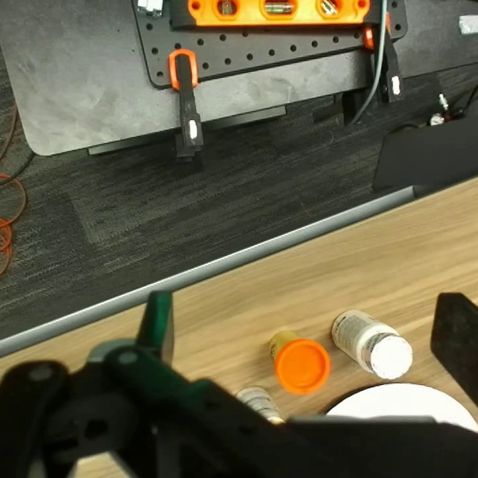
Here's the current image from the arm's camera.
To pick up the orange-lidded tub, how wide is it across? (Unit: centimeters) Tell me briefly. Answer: 5.3 cm, roughly.
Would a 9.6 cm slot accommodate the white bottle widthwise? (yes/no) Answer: yes
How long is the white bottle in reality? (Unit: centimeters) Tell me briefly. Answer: Probably 8.8 cm.
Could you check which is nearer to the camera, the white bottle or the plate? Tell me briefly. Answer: The white bottle, it seems.
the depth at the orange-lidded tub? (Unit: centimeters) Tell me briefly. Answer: It's about 45.1 cm away.
